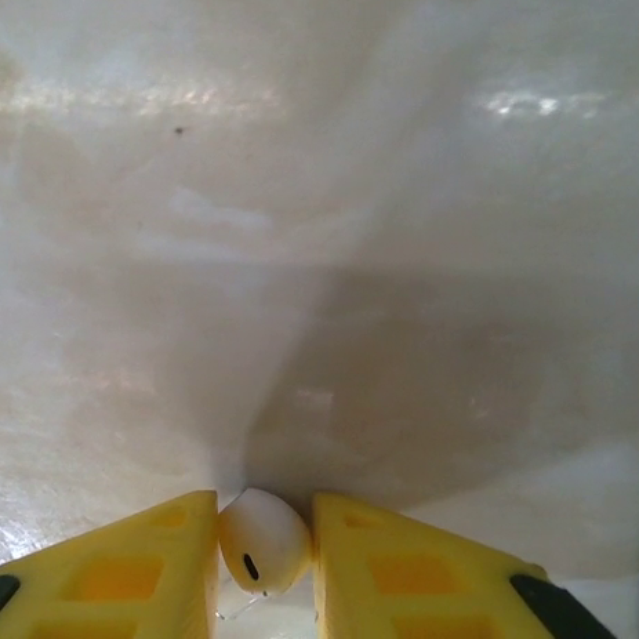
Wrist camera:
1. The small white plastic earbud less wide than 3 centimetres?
Yes.
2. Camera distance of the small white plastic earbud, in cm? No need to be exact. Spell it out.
Eight centimetres.
